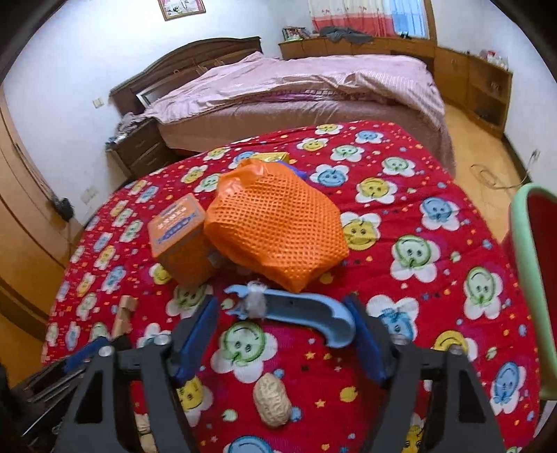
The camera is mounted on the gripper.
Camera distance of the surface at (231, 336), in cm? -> 12.2 centimetres
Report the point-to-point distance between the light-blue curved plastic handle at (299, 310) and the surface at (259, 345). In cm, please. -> 3.2 centimetres
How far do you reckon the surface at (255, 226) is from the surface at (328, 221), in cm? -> 4.4 centimetres
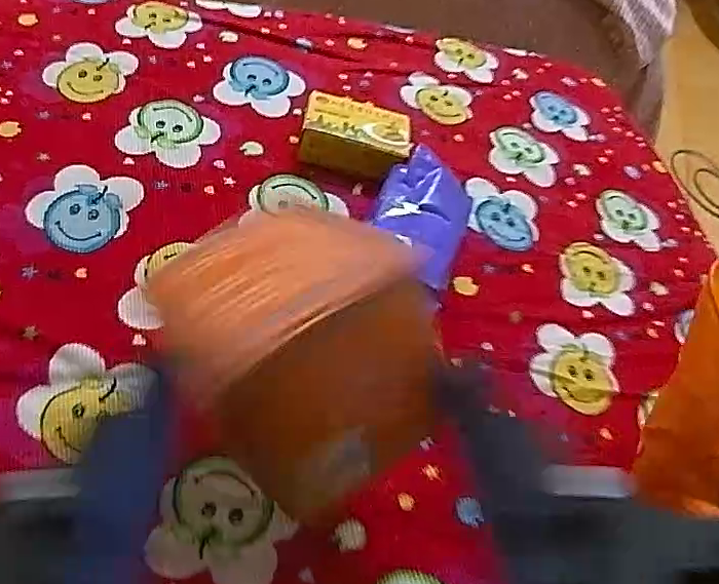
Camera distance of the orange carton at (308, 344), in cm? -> 11.1 centimetres
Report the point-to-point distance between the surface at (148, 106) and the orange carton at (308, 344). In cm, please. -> 16.7 centimetres
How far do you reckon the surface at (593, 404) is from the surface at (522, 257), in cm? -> 6.7 centimetres
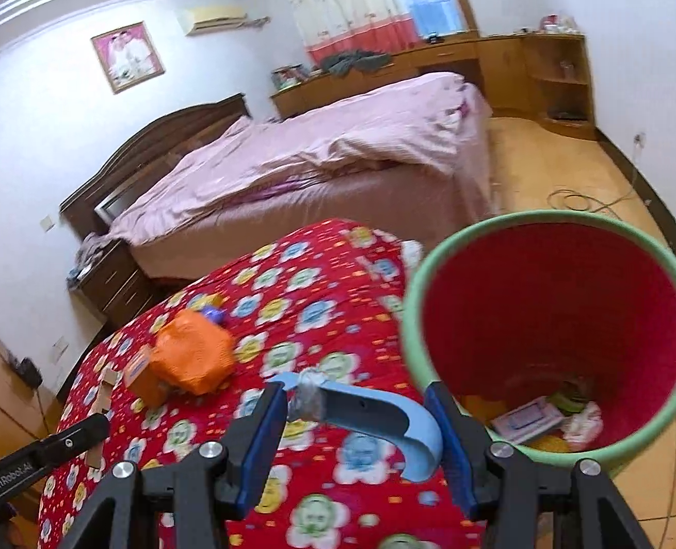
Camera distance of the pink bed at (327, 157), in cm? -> 90.0 centimetres
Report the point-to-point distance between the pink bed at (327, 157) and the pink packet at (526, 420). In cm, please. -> 83.2 centimetres
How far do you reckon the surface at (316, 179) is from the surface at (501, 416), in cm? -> 83.5 centimetres
